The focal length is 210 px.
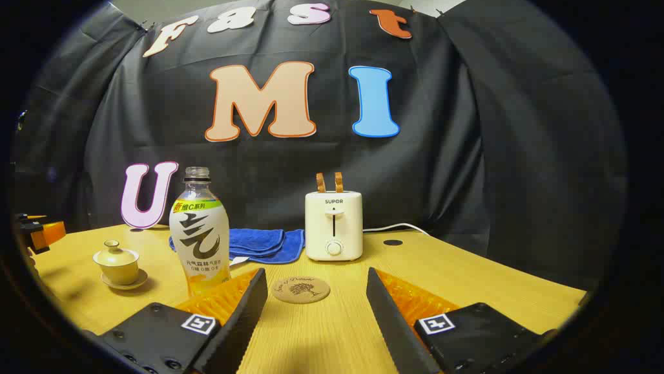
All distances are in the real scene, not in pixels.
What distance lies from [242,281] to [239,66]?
917mm

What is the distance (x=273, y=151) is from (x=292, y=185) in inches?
6.66

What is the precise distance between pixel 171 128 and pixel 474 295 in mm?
1194

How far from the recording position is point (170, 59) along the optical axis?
25.40 inches

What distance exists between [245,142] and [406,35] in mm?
1086

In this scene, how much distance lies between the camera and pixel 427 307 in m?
0.090

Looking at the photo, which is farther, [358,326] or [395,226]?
[395,226]

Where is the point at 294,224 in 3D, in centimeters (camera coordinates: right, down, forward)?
(-14.8, 17.0, 81.1)

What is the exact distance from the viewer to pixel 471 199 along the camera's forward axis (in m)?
0.785

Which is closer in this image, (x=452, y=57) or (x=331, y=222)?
(x=331, y=222)

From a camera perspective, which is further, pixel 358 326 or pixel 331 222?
pixel 331 222

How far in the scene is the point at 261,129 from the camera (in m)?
0.741

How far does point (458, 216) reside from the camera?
809mm

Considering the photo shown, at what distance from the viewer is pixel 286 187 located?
79.7 centimetres

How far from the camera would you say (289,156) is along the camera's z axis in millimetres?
771

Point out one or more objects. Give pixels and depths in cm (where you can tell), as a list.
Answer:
- wooden bench (487, 286)
- black cloth wall (455, 158): 79.0 cm
- toaster (333, 224): 49.5 cm

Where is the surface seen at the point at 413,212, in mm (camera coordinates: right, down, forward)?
(351, 125, 837)

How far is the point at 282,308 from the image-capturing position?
0.279 metres
